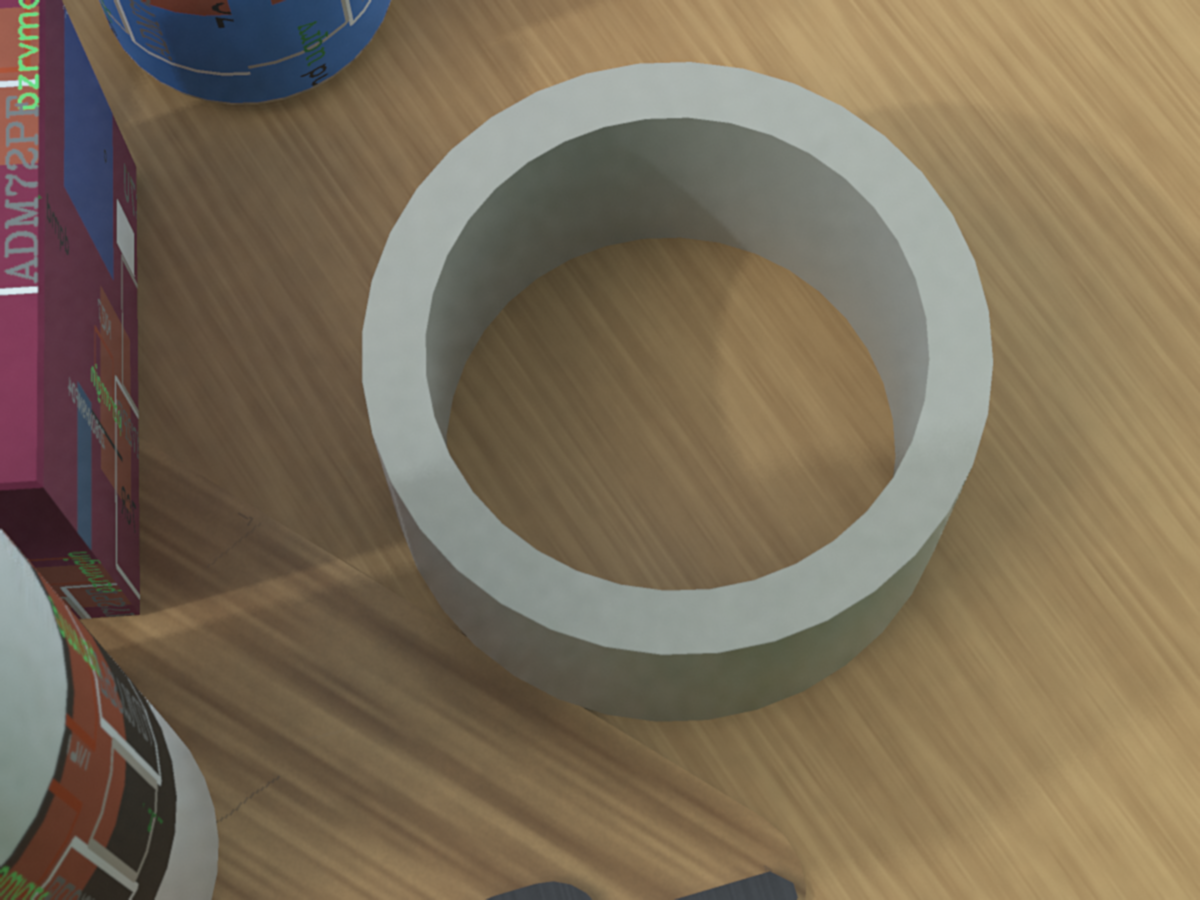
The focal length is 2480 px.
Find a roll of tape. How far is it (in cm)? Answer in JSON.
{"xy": [703, 185], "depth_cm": 40.8}
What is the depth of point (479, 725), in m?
0.404
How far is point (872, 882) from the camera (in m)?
0.397
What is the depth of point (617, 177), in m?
0.404
